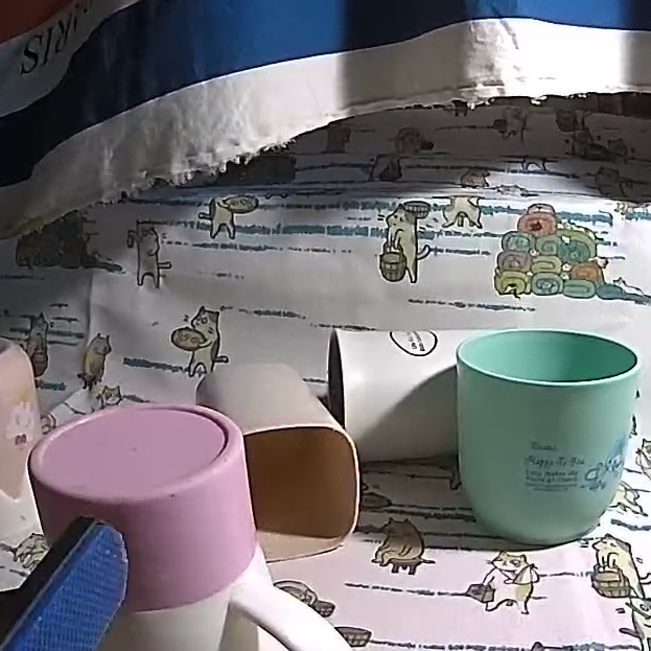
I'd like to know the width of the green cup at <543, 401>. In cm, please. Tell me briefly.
My estimate is 8.1 centimetres.
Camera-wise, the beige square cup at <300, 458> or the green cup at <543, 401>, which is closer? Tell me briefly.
The nearer one is the green cup.
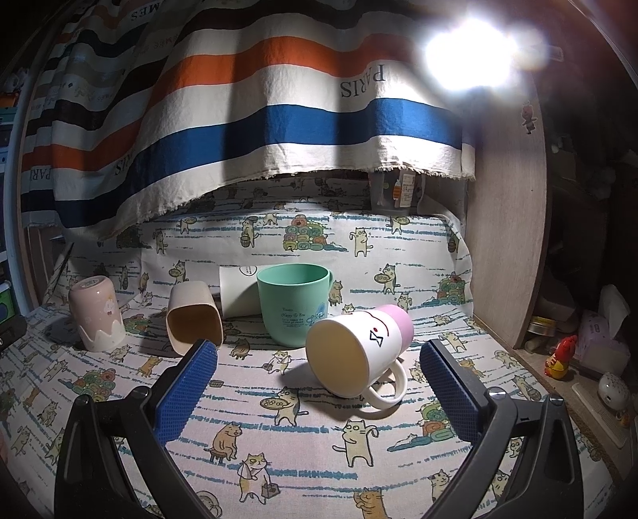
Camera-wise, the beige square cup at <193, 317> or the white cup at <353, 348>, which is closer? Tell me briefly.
The nearer one is the white cup.
